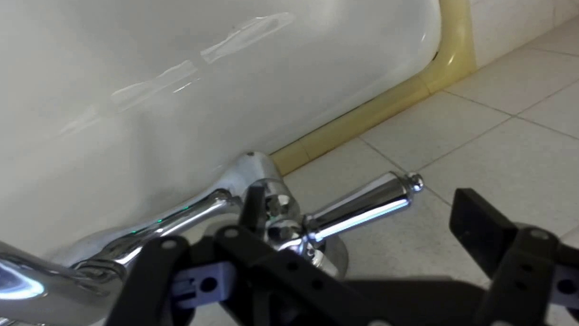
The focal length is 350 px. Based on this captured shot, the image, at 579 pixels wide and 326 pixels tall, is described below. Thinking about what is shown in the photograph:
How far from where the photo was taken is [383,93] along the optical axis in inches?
15.34

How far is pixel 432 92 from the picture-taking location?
386 millimetres

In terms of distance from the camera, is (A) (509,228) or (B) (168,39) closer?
(A) (509,228)

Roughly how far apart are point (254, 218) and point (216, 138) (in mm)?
287

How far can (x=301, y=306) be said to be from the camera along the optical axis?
80mm

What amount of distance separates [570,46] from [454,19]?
0.12 m

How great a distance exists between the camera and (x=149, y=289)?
0.09m

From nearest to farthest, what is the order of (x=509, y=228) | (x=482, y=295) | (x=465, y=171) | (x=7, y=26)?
(x=482, y=295) < (x=509, y=228) < (x=465, y=171) < (x=7, y=26)

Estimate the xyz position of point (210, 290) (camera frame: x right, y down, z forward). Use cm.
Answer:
(-2.6, 4.2, 11.6)

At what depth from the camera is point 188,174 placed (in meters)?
0.38

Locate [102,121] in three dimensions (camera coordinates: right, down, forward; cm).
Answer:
(-24.0, -5.4, 44.8)

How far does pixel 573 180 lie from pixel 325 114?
0.734 feet

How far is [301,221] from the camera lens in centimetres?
16.8

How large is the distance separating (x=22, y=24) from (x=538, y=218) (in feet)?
1.70

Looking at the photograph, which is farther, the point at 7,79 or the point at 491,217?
the point at 7,79

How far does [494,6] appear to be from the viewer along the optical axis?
0.36 metres

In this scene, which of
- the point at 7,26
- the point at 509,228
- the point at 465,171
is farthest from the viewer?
the point at 7,26

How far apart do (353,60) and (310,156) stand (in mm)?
144

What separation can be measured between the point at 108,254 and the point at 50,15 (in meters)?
0.34

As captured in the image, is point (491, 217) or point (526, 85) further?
point (526, 85)

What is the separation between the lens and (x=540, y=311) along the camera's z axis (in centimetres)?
7.4

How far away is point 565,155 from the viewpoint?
9.98 inches

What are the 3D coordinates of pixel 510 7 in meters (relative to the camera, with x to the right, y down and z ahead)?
(0.236, -0.166, 0.371)
